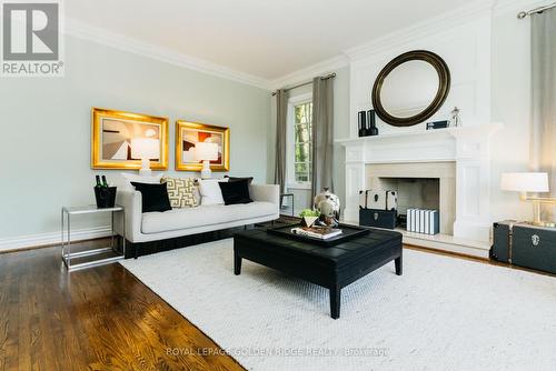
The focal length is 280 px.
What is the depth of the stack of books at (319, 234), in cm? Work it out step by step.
Opposite edges: (291, 232), (341, 233)
Actual span ≈ 39.9 cm
Span in pixels = √((341 - 291)² + (233 - 232)²) = 50 px
Depth = focal length · actual span / span in pixels = 280 · 39.9 / 50 = 223.4 cm
